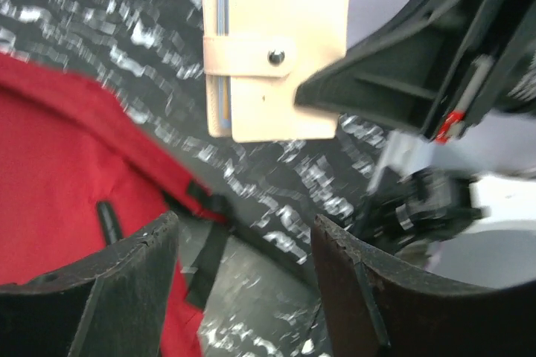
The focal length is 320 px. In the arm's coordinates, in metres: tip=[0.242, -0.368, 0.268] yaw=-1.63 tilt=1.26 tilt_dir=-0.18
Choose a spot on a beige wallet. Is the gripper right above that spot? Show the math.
Beige wallet: at (284, 41)
Spot straight below the gripper: (166, 269)
Gap right in the image ≈ 0.018 m
Gap up in the image ≈ 0.100 m
Image right, in the arm's axes = (cos(yaw), sin(yaw)) = (cos(-1.63), sin(-1.63)) = (-0.059, -0.998)
Image up, in the arm's axes = (-sin(yaw), cos(yaw)) = (0.998, -0.059)
Move = gap right × image right + gap up × image up = 0.018 × (-0.059, -0.998) + 0.100 × (0.998, -0.059) = (0.099, -0.024) m
Goal = tip + move = (0.242, -0.368) + (0.099, -0.024) = (0.341, -0.392) m
Distance to move = √(0.099² + (-0.024)²) = 0.102 m
Lined up (within 0.02 m)? 0.102 ≥ 0.02, so no
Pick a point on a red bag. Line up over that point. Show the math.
Red bag: at (47, 152)
Spot straight below the gripper: (166, 269)
Gap right in the image ≈ -0.129 m
Gap up in the image ≈ 0.096 m
Image right, in the arm's axes = (cos(yaw), sin(yaw)) = (cos(-1.63), sin(-1.63)) = (-0.059, -0.998)
Image up, in the arm's axes = (-sin(yaw), cos(yaw)) = (0.998, -0.059)
Move = gap right × image right + gap up × image up = -0.129 × (-0.059, -0.998) + 0.096 × (0.998, -0.059) = (0.103, 0.123) m
Goal = tip + move = (0.242, -0.368) + (0.103, 0.123) = (0.345, -0.245) m
Distance to move = √(0.103² + 0.123²) = 0.160 m
Lined up before moving (within 0.02 m)? 0.160 ≥ 0.02, so no
